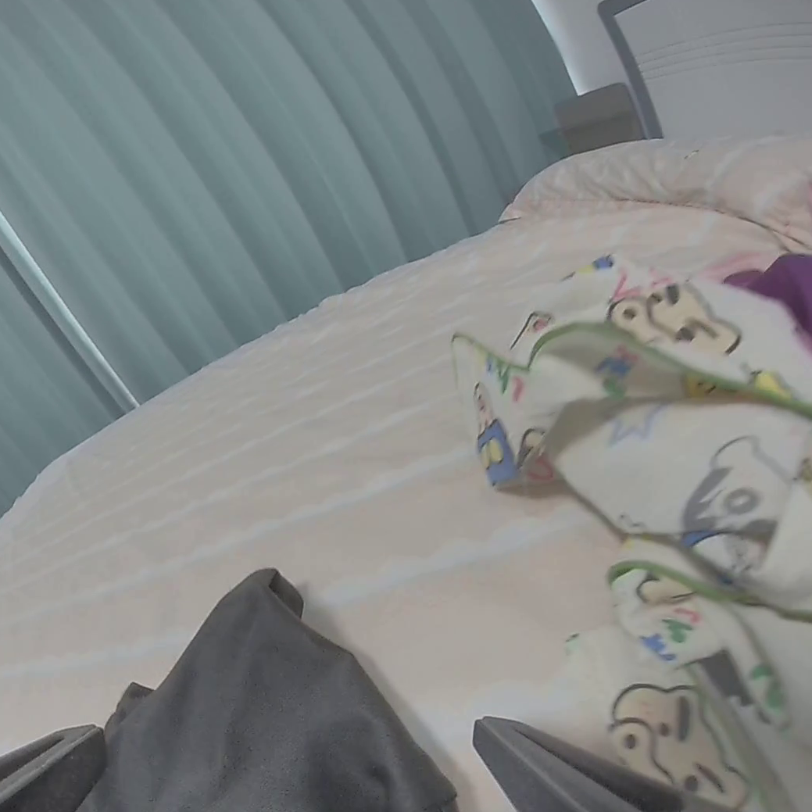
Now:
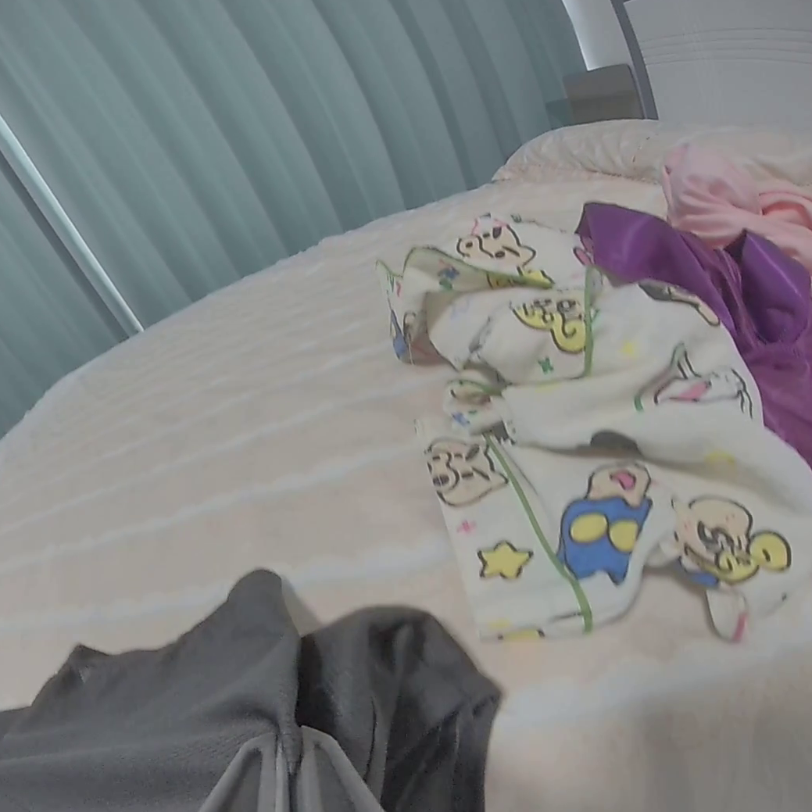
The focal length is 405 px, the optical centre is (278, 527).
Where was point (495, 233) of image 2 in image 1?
[670, 295]
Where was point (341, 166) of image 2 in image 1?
[337, 222]
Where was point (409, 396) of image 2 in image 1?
[532, 566]
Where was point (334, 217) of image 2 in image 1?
[333, 279]
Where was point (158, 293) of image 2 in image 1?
[152, 367]
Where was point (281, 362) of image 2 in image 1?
[302, 473]
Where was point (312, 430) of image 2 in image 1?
[374, 623]
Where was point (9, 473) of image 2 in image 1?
out of view
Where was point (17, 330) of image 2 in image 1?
[9, 408]
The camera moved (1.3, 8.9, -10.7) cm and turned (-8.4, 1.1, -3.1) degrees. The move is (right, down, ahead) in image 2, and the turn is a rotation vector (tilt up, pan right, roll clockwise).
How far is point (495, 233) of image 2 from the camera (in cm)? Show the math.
Match in image 1: (670, 295)
Lens distortion: too large to triangulate
Estimated depth ≈ 19.3 cm
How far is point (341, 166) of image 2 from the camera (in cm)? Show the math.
Match in image 1: (337, 222)
Lens distortion: too large to triangulate
Estimated depth ≈ 97.5 cm
